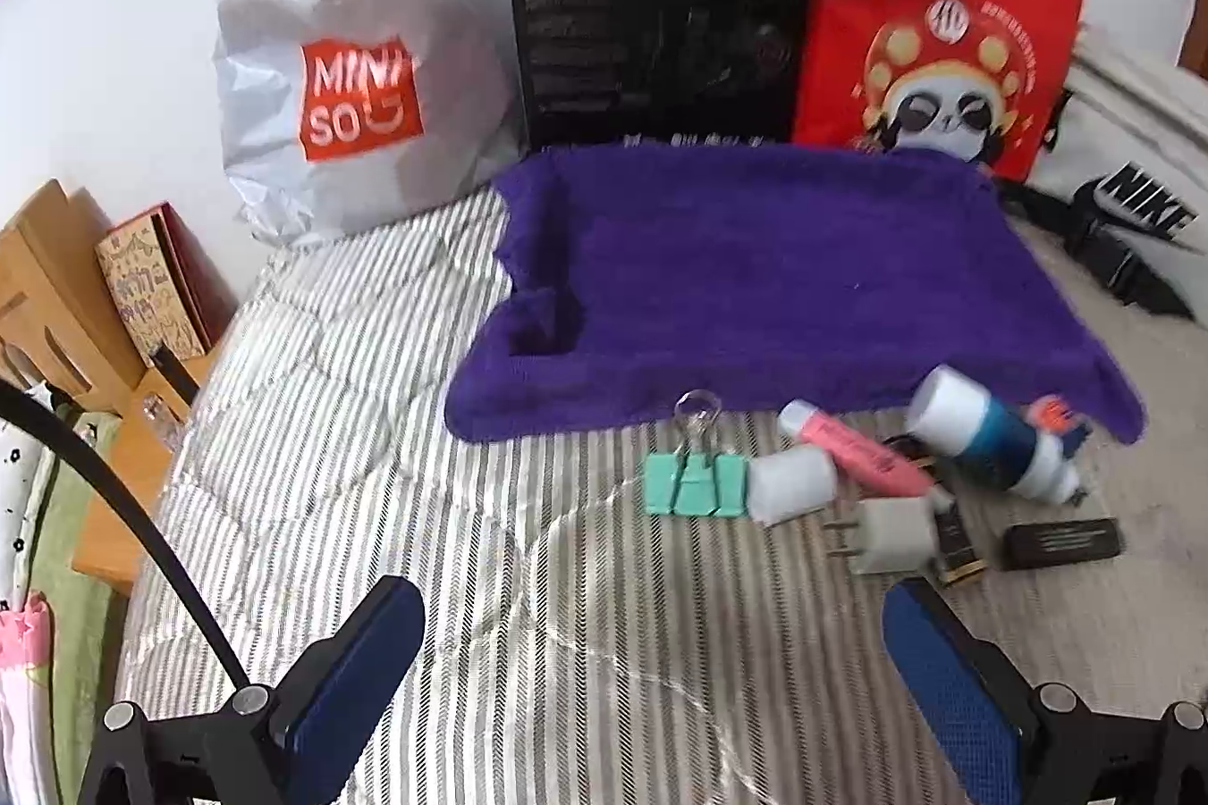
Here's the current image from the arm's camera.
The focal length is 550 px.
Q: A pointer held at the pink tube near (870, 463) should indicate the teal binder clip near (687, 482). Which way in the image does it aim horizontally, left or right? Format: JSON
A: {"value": "left"}
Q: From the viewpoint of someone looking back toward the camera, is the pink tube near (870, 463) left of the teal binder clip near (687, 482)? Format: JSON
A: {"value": "yes"}
